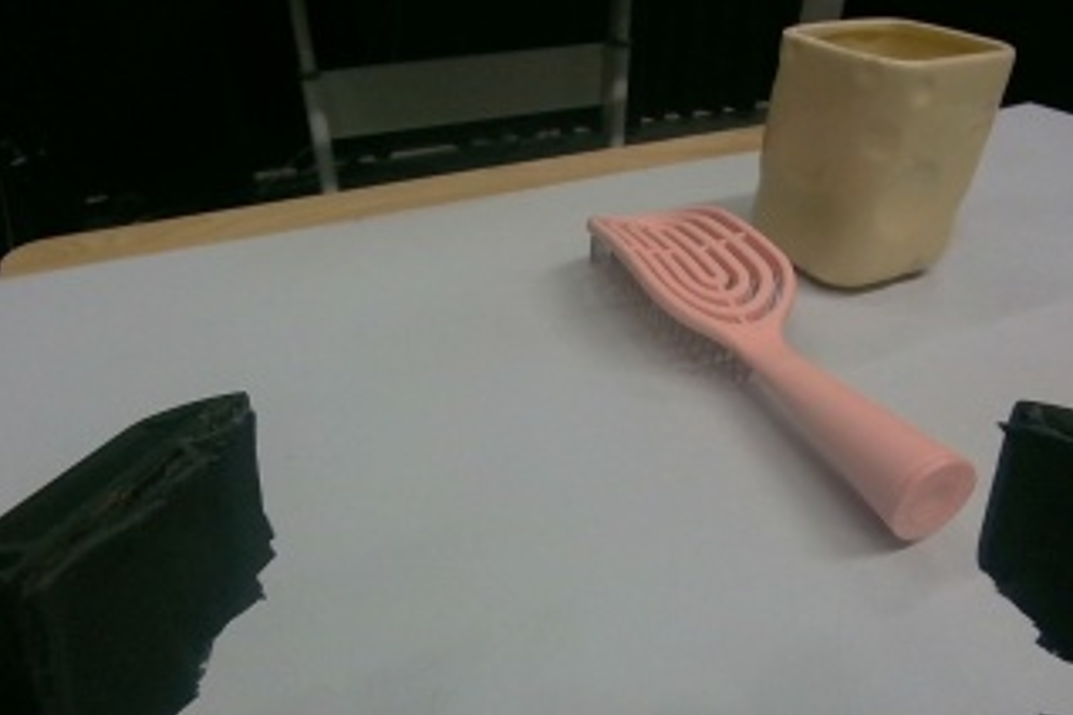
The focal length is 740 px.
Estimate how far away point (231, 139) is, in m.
1.618
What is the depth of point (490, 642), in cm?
20.9
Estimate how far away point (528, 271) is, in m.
0.387
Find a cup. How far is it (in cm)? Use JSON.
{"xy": [889, 86], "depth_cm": 30.7}
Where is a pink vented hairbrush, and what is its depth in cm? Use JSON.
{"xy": [713, 271], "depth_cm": 32.3}
